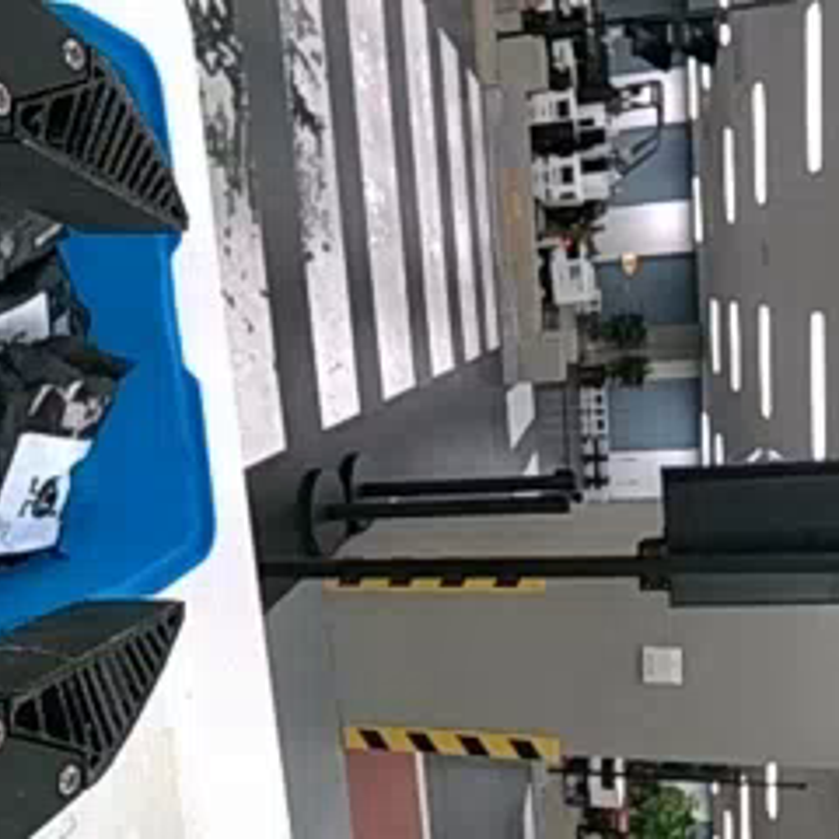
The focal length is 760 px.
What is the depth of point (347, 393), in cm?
306.2
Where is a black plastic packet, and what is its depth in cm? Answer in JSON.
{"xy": [47, 389], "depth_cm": 37.2}
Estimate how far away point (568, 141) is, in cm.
911.6
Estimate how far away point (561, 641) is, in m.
2.560
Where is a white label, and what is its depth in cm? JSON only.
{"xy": [22, 526], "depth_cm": 38.8}
